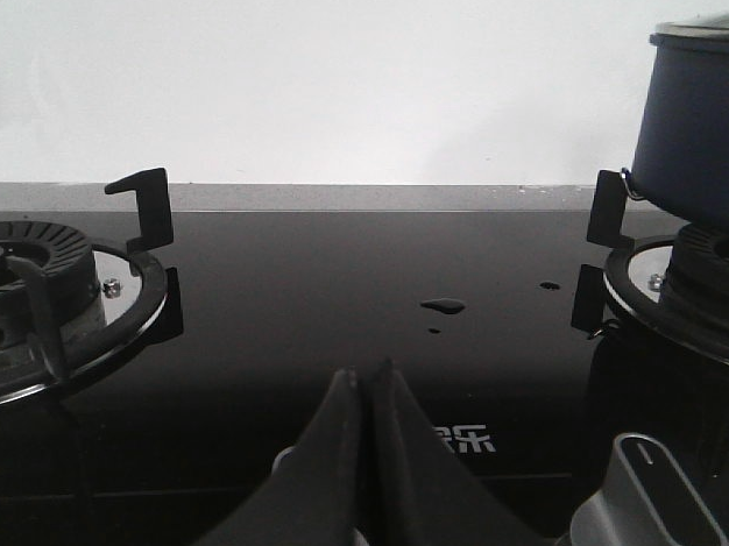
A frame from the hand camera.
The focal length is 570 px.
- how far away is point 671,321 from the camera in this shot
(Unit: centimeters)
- It's about 30.1cm away.
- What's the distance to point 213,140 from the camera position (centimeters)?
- Close to 53.4cm.
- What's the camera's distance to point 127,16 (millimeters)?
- It's about 482mm away.
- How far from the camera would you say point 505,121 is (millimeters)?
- Looks like 543mm.
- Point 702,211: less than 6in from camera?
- No
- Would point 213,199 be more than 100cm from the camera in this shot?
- No
